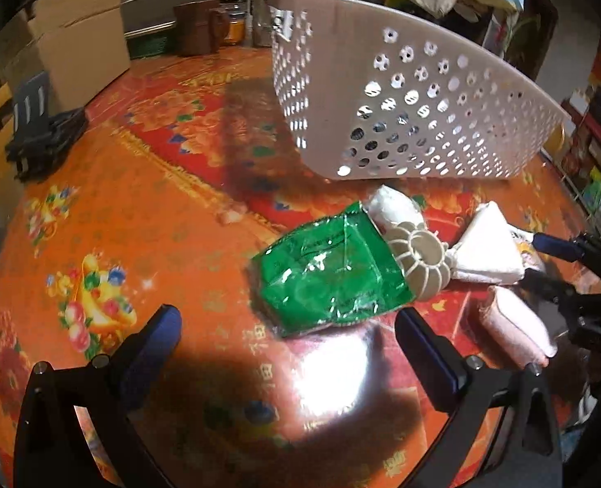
Give a pixel on the ribbed white ball, and its distance along the optical axis in cm.
=> (x=422, y=261), 11 cm
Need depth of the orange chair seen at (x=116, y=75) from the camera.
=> not found
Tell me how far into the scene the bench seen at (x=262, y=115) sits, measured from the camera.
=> not visible
Locate the green packet and estimate the distance from the camera (cm).
=> (x=328, y=274), 12 cm
